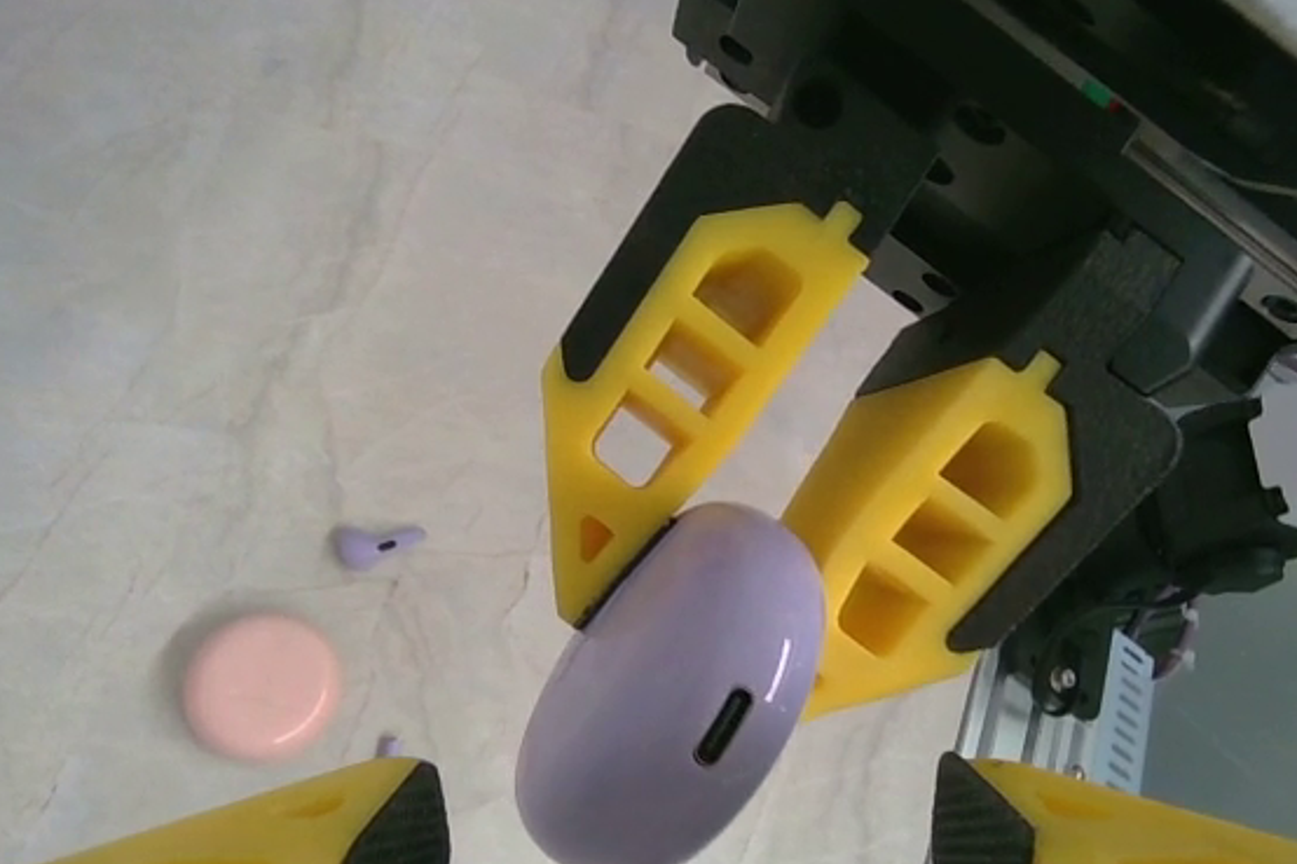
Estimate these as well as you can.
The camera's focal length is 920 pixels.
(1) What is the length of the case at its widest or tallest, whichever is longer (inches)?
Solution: 1.7 inches
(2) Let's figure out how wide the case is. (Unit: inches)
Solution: 1.0 inches
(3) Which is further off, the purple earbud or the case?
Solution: the purple earbud
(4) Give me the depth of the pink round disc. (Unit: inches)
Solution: 12.0 inches
